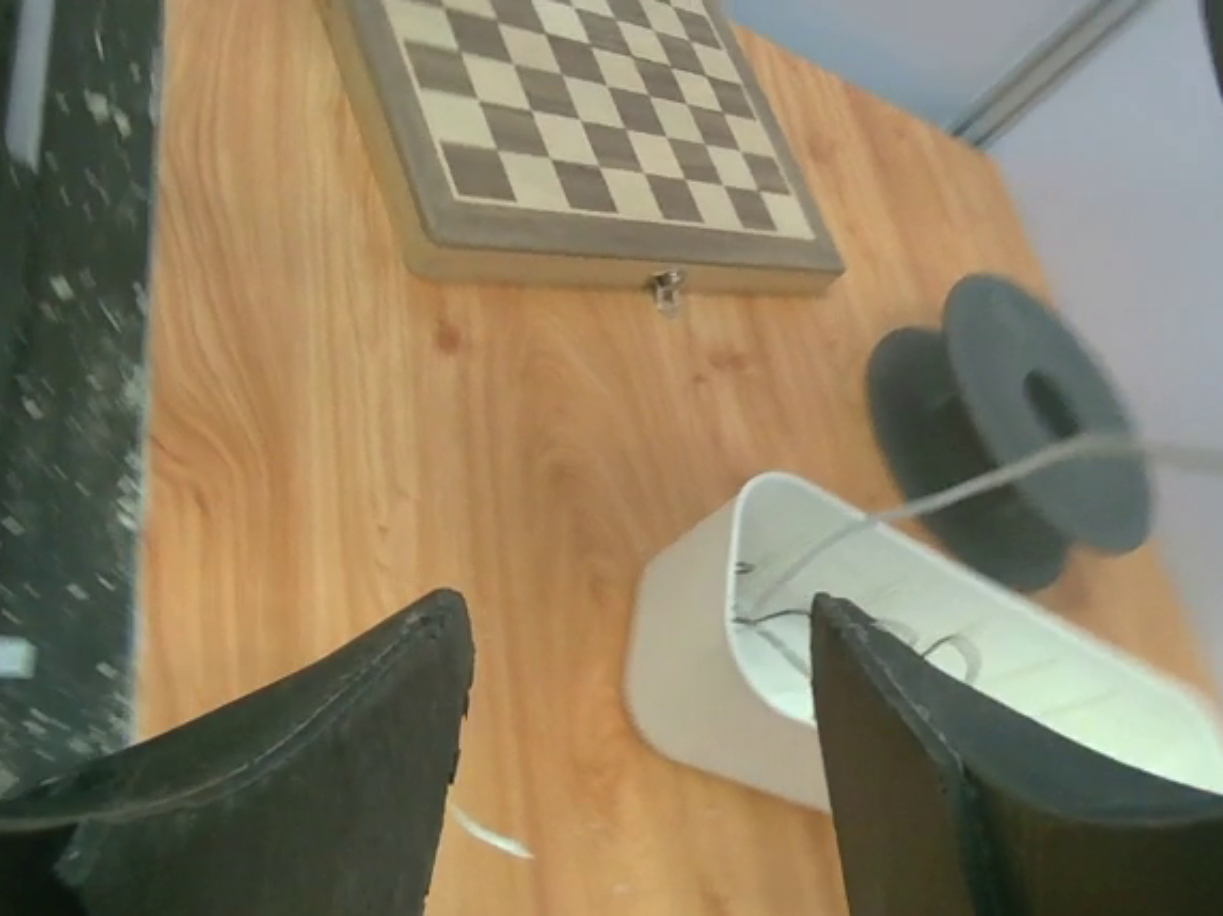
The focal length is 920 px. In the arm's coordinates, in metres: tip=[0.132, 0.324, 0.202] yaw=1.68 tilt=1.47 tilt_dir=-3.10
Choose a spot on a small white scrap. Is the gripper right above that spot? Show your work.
Small white scrap: at (3, 652)
Spot straight below the gripper: (305, 842)
Error right in the picture ~ -0.095 m
Error up in the picture ~ 0.044 m
Picture right, in the arm's axes = (cos(yaw), sin(yaw)) = (cos(1.68), sin(1.68)) = (-0.109, 0.994)
Picture up, in the arm's axes = (-sin(yaw), cos(yaw)) = (-0.994, -0.109)
Move = error right * picture right + error up * picture up = -0.095 * (-0.109, 0.994) + 0.044 * (-0.994, -0.109) = (-0.033, -0.099) m
Target = tip + move = (0.132, 0.324) + (-0.033, -0.099) = (0.099, 0.225) m
Distance to move = sqrt((-0.033)**2 + (-0.099)**2) = 0.104 m
Lined up (within 0.02 m)? 0.104 >= 0.02, so no
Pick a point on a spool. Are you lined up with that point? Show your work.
Spool: at (989, 389)
Spot straight below the gripper: (305, 842)
Error right in the picture ~ 0.309 m
Error up in the picture ~ 0.279 m
Picture right, in the arm's axes = (cos(yaw), sin(yaw)) = (cos(1.68), sin(1.68)) = (-0.109, 0.994)
Picture up, in the arm's axes = (-sin(yaw), cos(yaw)) = (-0.994, -0.109)
Move = error right * picture right + error up * picture up = 0.309 * (-0.109, 0.994) + 0.279 * (-0.994, -0.109) = (-0.311, 0.277) m
Target = tip + move = (0.132, 0.324) + (-0.311, 0.277) = (-0.179, 0.601) m
Distance to move = sqrt((-0.311)**2 + 0.277**2) = 0.416 m
Lined up (within 0.02 m)? 0.416 >= 0.02, so no
